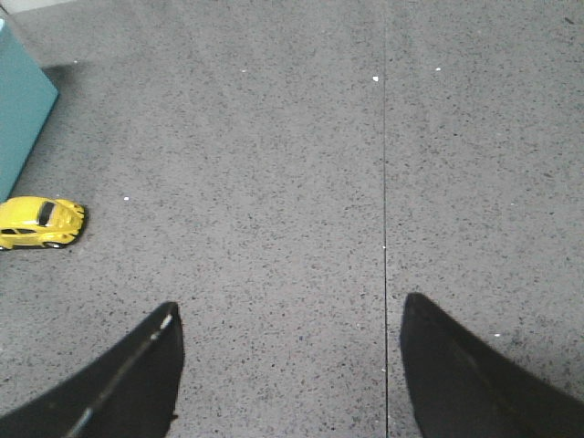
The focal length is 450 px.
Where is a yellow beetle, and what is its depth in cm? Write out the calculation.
Position in the image: (33, 221)
Edge pixels: (42, 197), (42, 245)
Size in pixels = 245 − 197 = 48 px
Actual size ≈ 4.6 cm
Depth = focal length × actual size / size in pixels = 450 × 4.6 / 48 = 43.1 cm
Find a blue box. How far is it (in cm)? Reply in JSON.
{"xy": [27, 91], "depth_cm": 51.9}
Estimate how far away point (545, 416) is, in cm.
6.4
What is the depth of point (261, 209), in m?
0.406
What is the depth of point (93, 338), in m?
0.385
